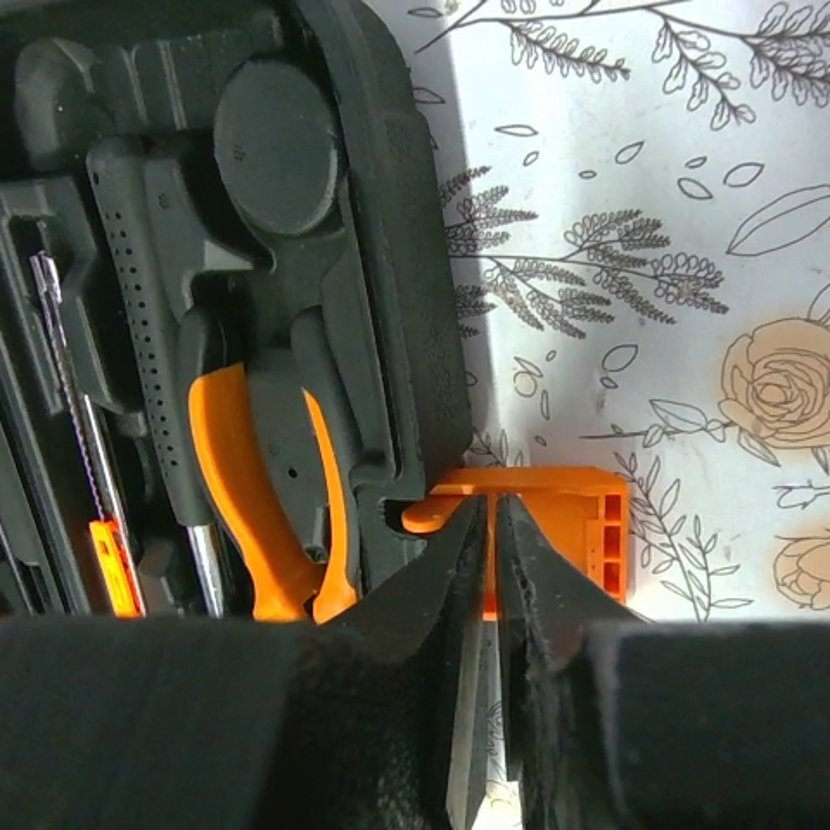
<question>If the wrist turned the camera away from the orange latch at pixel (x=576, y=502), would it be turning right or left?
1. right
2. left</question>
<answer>2. left</answer>
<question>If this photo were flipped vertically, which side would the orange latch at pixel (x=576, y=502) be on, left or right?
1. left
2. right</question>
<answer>2. right</answer>
